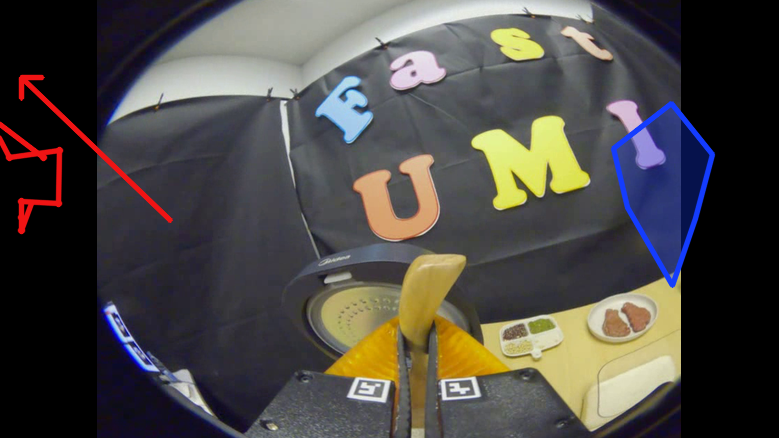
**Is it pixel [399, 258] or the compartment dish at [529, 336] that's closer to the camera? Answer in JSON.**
{"value": "pixel [399, 258]"}

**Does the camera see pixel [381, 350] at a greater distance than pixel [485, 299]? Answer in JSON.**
{"value": false}

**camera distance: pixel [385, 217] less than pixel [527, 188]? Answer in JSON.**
{"value": false}

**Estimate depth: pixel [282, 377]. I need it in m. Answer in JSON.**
{"value_m": 0.574}

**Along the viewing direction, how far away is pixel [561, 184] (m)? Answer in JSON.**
{"value_m": 0.534}

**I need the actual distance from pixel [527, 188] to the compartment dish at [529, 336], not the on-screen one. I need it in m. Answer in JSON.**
{"value_m": 0.492}

